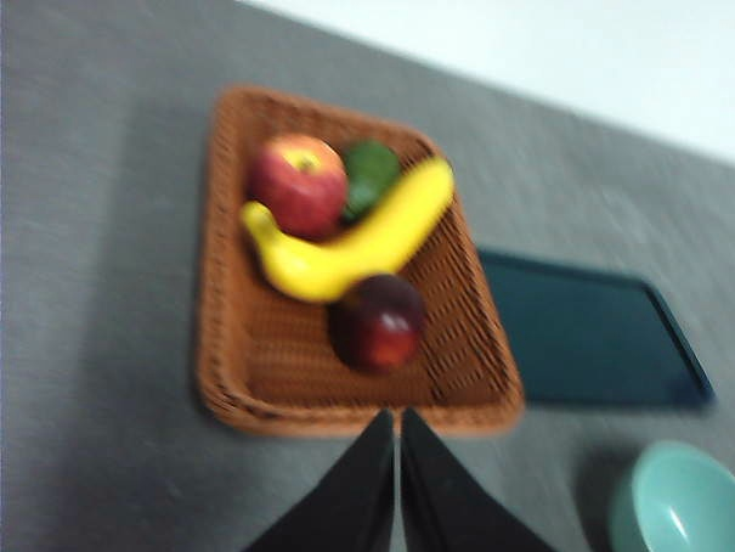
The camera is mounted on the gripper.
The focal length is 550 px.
If the robot picked up the green fruit at (369, 175) and set it down at the wicker basket at (231, 365), would the object move farther from the camera or closer to the camera?
Closer

The wicker basket at (231, 365): which way does the dark tray at (591, 341) have to move to get there, right or left?
Left

To place the wicker basket at (231, 365) at the banana, which direction across the image would it travel, left or right?
Right

To get to the plum, must the wicker basket at (231, 365) move right or left in the picture?
Right

Horizontally, is the gripper to the left or right of the red apple in the frame?
Right

Which direction, right or left, gets the wicker basket at (231, 365) over to the green fruit at (369, 175)?
Right

From the camera's viewpoint, does the wicker basket at (231, 365) sit closer or farther than the dark tray at (591, 341)?
Closer

Toward the green fruit at (369, 175) in the image: is the wicker basket at (231, 365) moved up or down?
Up

